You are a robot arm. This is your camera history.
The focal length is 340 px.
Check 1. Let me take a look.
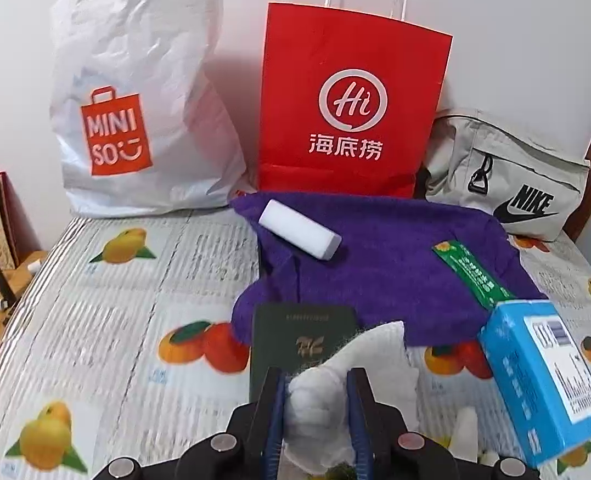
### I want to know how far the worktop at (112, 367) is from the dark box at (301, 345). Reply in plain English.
Taking depth into account, the worktop at (112, 367) and the dark box at (301, 345) are 17.2 centimeters apart.

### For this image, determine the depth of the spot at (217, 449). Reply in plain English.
The camera depth at the spot at (217, 449) is 6.6 centimeters.

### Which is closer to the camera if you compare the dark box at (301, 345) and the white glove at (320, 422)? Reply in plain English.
Looking at the dark box at (301, 345) and the white glove at (320, 422), what sits nearer the lens is the white glove.

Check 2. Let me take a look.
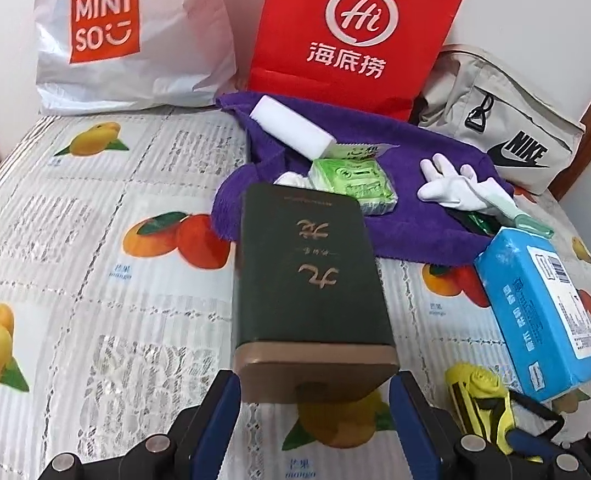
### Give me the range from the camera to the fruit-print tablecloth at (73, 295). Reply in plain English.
The fruit-print tablecloth at (73, 295) has a depth from the camera of 19.0 centimeters.

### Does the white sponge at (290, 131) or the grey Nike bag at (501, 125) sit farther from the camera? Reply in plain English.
Comparing the grey Nike bag at (501, 125) and the white sponge at (290, 131), the more distant object is the grey Nike bag.

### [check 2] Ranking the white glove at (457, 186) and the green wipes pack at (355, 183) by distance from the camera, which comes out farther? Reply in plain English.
Out of the white glove at (457, 186) and the green wipes pack at (355, 183), the one further from the camera is the white glove.

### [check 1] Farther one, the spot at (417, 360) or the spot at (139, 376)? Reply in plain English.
Of the spot at (417, 360) and the spot at (139, 376), the one with the larger depth is the spot at (417, 360).

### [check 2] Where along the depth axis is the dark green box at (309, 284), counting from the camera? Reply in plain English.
The camera sees the dark green box at (309, 284) at a depth of 16.4 centimeters.

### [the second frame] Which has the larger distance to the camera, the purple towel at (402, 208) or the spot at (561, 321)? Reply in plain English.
Between the purple towel at (402, 208) and the spot at (561, 321), the object deeper in the scene is the purple towel at (402, 208).

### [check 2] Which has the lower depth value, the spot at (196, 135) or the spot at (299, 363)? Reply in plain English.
Of the spot at (299, 363) and the spot at (196, 135), the one nearer the lens is the spot at (299, 363).

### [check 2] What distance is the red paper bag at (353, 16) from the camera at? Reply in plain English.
The distance from the camera to the red paper bag at (353, 16) comes out to 33.6 centimeters.

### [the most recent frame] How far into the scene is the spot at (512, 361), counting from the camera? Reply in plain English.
By my estimate, the spot at (512, 361) is 24.0 centimeters from the camera.

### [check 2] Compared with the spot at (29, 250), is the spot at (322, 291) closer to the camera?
yes

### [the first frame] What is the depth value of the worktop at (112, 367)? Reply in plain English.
The worktop at (112, 367) is at a depth of 24.8 centimeters.

